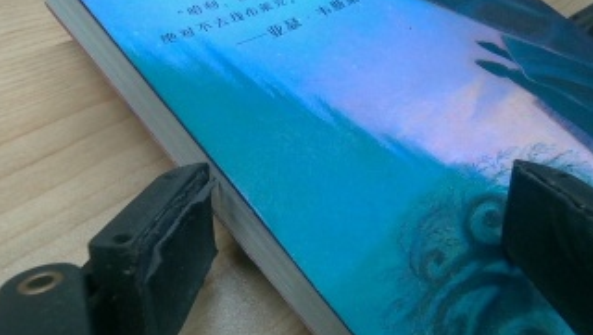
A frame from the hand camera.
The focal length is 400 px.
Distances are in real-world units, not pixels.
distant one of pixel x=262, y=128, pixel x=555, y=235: Pixel x=262, y=128.
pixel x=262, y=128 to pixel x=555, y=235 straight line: 6.4 centimeters.
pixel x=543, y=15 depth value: 16.2 centimeters.
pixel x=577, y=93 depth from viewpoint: 13.1 centimeters.
